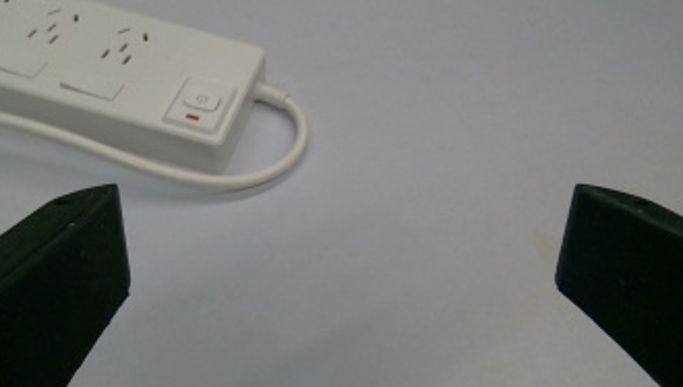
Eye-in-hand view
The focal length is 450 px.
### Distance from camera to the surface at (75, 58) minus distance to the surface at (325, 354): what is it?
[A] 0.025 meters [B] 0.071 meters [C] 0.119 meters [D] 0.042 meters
[D]

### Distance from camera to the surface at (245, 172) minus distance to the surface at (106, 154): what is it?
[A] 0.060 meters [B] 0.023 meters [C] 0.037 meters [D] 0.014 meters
[C]

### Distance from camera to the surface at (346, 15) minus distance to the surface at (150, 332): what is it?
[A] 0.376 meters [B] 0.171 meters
[B]

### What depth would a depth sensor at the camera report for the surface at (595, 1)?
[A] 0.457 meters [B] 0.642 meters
[A]

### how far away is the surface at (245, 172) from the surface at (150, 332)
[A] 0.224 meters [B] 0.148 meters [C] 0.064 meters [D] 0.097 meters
[D]

